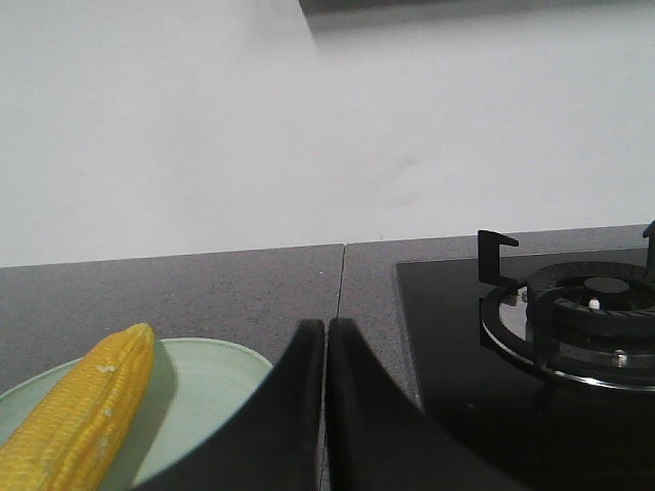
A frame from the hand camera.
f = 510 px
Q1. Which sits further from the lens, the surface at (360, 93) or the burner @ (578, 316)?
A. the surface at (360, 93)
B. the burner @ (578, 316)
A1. A

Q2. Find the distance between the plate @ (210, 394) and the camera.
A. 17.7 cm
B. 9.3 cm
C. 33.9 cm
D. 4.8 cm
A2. C

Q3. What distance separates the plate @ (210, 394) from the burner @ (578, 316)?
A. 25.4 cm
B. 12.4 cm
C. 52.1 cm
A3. A

